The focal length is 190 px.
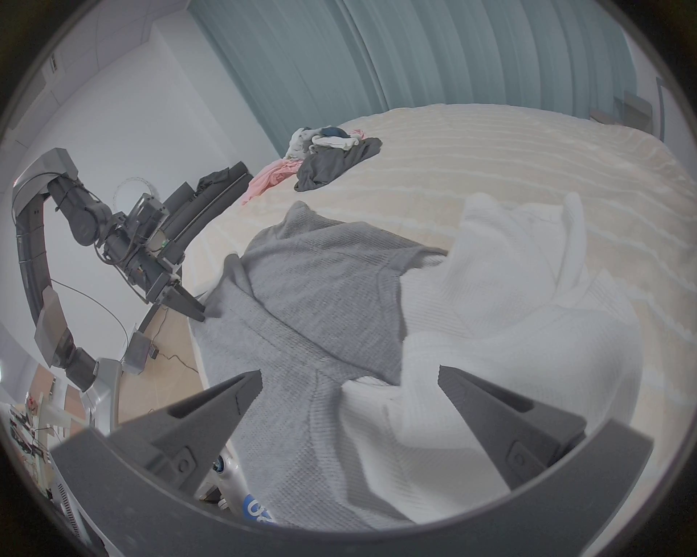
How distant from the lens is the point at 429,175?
294mm

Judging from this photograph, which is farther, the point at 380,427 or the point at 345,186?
the point at 345,186

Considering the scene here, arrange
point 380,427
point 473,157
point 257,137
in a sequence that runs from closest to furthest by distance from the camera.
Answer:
point 380,427 < point 473,157 < point 257,137

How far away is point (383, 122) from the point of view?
0.757 metres

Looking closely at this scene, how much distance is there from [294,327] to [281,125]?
239.3cm

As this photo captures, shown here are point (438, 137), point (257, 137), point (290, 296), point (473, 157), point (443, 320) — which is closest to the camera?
point (443, 320)

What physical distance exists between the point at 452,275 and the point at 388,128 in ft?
2.647

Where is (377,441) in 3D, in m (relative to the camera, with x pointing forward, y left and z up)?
(0.100, -0.020, -0.108)

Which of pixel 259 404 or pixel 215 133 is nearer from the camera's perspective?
pixel 259 404

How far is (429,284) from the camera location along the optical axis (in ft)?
0.502

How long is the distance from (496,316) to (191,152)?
108.53 inches

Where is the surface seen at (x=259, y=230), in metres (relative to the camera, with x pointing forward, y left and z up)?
(0.428, 0.217, 0.117)

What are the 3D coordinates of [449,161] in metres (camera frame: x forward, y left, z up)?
(0.306, -0.200, 0.229)

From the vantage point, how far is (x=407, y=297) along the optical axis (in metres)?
0.160

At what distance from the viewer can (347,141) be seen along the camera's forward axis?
18.01 inches

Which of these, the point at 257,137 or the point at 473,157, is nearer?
the point at 473,157

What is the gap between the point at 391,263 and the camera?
0.189 meters

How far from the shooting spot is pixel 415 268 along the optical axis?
0.562 ft

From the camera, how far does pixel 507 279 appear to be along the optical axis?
0.122m

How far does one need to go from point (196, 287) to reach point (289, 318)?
36.4 centimetres

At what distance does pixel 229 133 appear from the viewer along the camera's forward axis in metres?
1.625

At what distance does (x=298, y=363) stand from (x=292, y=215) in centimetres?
25.4

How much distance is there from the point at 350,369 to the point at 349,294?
0.074 m
